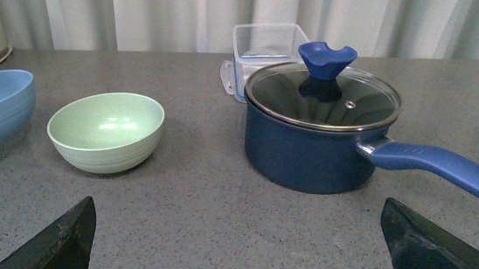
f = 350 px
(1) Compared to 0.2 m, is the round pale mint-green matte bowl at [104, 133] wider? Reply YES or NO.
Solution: NO
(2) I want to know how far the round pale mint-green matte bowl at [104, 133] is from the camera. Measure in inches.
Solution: Somewhere near 18.2 in.
